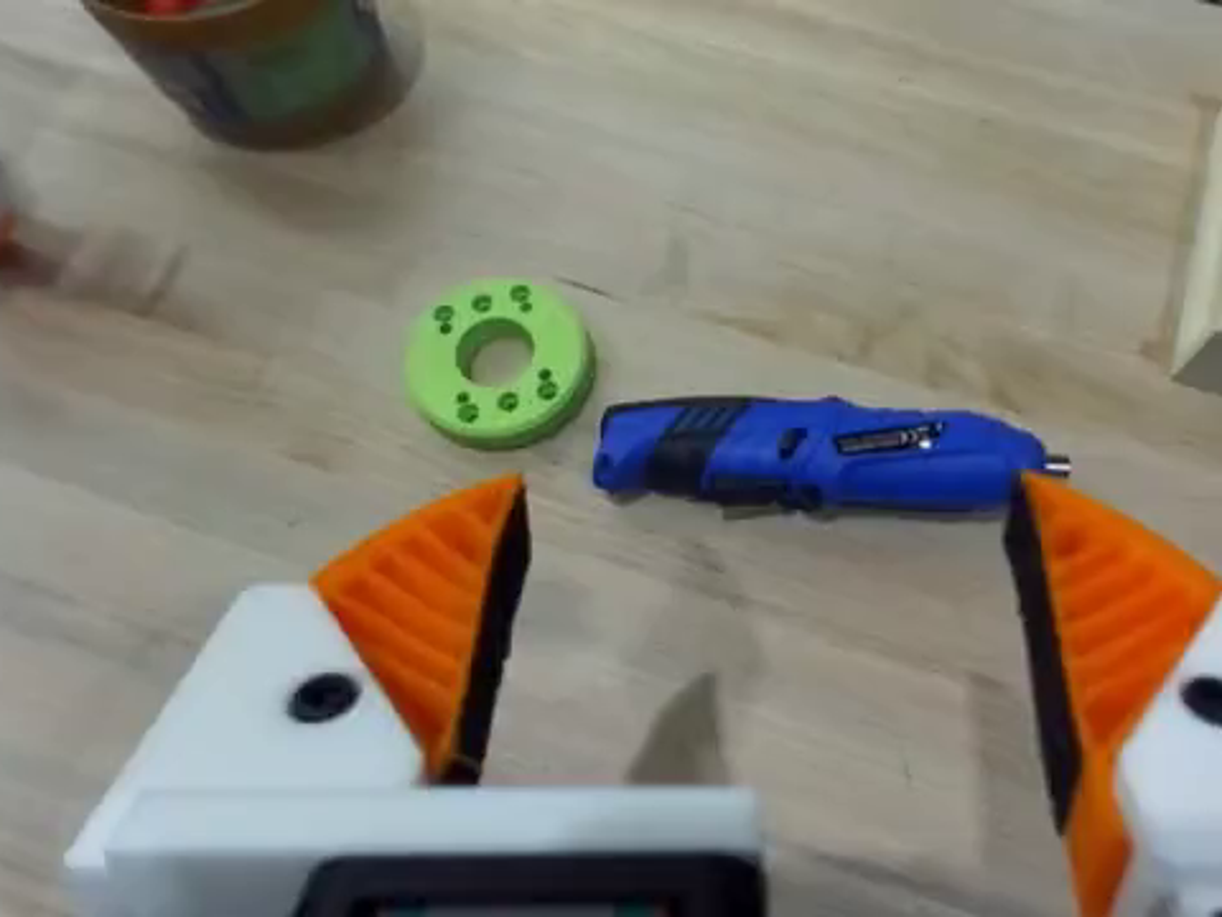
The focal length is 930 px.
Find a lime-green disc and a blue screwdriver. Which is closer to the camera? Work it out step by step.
Lime-green disc: pixel (500, 365), depth ~ 47.1 cm
Blue screwdriver: pixel (810, 459), depth ~ 41.0 cm
Compare the depths: 41.0 < 47.1
Closer: blue screwdriver
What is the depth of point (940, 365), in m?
0.477
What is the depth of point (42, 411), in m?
0.461
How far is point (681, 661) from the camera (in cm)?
41.6
